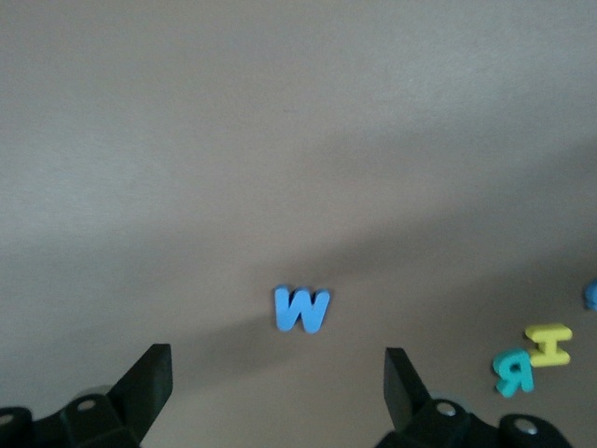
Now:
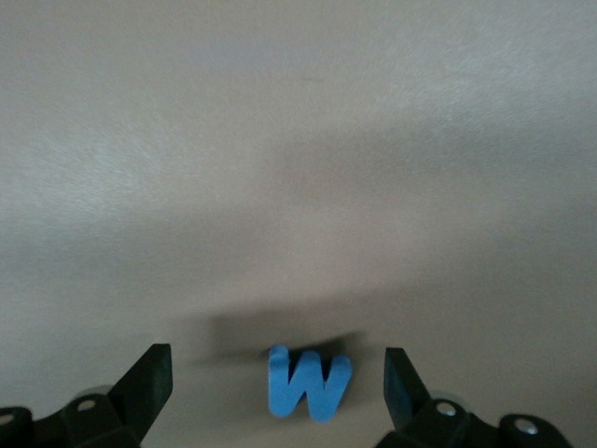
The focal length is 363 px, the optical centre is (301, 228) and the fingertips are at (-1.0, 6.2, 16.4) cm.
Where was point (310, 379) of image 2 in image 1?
[303, 304]
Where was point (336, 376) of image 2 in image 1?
[320, 301]
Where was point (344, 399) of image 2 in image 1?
[327, 314]
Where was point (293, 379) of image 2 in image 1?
[292, 305]
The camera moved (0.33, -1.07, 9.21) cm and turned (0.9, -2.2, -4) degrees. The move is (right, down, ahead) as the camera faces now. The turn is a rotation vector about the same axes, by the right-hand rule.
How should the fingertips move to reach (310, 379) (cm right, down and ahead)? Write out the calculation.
In image 1: (303, 304)
Lens distortion: small
With the camera's turn undone = (303, 304) rotated by (-0.9, 2.2, 4) degrees = (311, 310)
Shift in y = 310 - 379 = -69 px
Pixels from centre = 310 - 228 = 82 px
Depth = (focal length * move down - pixels from centre * move ahead) / shift = (363 * (-1.07) - 82 * 9.21) / (-69) = (-388.41 - 755.22) / (-69) = -1143.63 / (-69) = 16.6 cm
Right of the camera = (x - centre x) * depth / focal length = (310 - 301) * 16.6 / 363 = 0.4 cm
Down from the camera = (y - centre y) * depth / focal length = (379 - 228) * 16.6 / 363 = 6.9 cm
Offset = (right, down, depth) - fingertips = (0.4, 6.9, 16.6) - (-1.0, 6.2, 16.4) = (1.4, 0.7, 0.2) cm
Between the fingers? yes
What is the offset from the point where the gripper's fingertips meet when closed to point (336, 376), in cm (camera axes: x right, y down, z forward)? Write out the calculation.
In image 1: (320, 301)
Lens distortion: small
With the camera's turn undone = (320, 301) rotated by (-0.9, 2.2, 4) degrees = (329, 309)
Shift in y = 309 - 376 = -67 px
Pixels from centre = 309 - 228 = 81 px
Depth = (focal length * move down - pixels from centre * move ahead) / shift = (363 * (-1.07) - 81 * 9.21) / (-67) = (-388.41 - 746.01) / (-67) = -1134.42 / (-67) = 16.9 cm
Right of the camera = (x - centre x) * depth / focal length = (336 - 301) * 16.9 / 363 = 1.6 cm
Down from the camera = (y - centre y) * depth / focal length = (376 - 228) * 16.9 / 363 = 6.9 cm
Offset = (right, down, depth) - fingertips = (1.6, 6.9, 16.9) - (-1.0, 6.2, 16.4) = (2.6, 0.7, 0.5) cm
Between the fingers? maybe
